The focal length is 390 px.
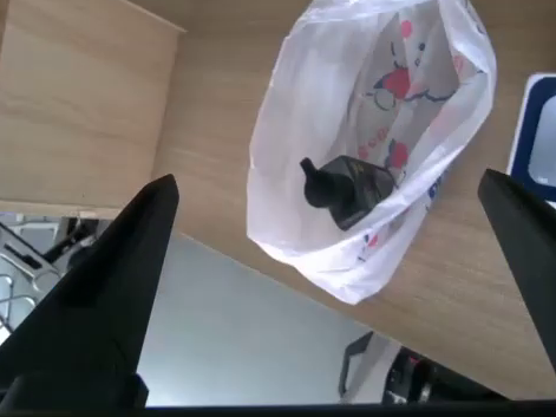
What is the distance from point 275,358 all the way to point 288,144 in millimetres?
1160

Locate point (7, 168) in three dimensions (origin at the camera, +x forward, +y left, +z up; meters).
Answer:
(0.537, 0.366, 0.055)

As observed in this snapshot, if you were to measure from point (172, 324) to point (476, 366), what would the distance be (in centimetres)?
162.2

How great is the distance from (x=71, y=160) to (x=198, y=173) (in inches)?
7.37

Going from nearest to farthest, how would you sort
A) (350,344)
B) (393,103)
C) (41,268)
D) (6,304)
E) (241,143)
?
1. (393,103)
2. (241,143)
3. (350,344)
4. (41,268)
5. (6,304)

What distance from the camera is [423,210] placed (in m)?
0.374

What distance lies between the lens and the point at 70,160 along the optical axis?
1.935ft

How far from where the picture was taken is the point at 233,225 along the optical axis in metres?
0.562

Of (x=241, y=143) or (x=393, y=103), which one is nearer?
(x=393, y=103)

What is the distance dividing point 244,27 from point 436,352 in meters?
0.518

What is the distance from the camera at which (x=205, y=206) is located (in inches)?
23.76

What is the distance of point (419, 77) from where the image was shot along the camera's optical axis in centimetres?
40.0

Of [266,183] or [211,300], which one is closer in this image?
[266,183]

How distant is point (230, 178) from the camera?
577 millimetres

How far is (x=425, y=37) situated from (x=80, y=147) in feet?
1.647

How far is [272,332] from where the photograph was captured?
57.49 inches

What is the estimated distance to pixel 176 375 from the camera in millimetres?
1725

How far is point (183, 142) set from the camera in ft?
2.147

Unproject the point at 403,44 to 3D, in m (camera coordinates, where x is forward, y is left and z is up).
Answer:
(0.410, -0.136, 0.178)

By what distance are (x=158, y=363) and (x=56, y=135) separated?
1502 millimetres

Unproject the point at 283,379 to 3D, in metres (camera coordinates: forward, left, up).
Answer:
(1.404, -0.023, -0.622)

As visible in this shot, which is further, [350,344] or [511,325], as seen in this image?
[350,344]

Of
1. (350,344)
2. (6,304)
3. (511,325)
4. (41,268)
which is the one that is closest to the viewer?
(511,325)
